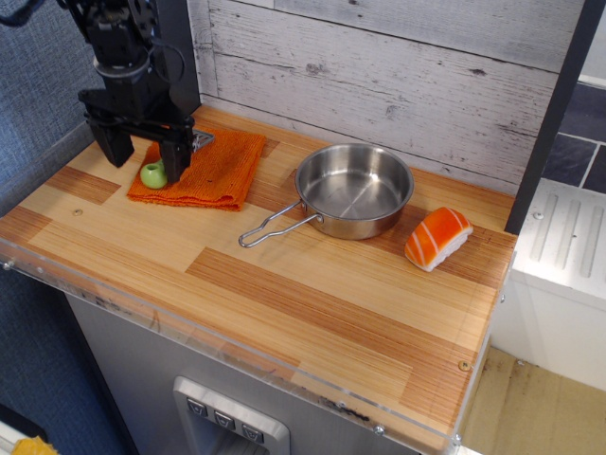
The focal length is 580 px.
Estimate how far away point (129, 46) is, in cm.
40.1
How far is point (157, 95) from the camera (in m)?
0.46
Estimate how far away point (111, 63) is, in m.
0.41
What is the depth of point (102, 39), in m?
0.40
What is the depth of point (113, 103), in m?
0.45
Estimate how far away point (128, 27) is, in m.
0.39
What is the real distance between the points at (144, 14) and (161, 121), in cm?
8.1
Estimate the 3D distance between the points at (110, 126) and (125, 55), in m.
0.09
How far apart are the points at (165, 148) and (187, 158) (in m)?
0.04
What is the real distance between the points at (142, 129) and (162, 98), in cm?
3.0
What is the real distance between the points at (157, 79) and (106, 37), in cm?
6.2
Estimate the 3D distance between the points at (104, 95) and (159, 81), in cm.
4.9
